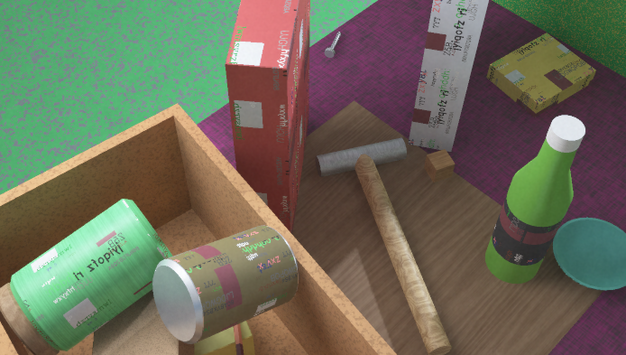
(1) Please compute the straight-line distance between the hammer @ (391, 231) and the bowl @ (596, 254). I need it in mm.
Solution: about 235 millimeters
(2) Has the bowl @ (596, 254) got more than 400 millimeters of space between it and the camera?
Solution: yes
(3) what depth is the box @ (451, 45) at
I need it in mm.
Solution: about 832 millimeters
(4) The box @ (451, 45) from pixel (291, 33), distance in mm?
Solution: about 230 millimeters
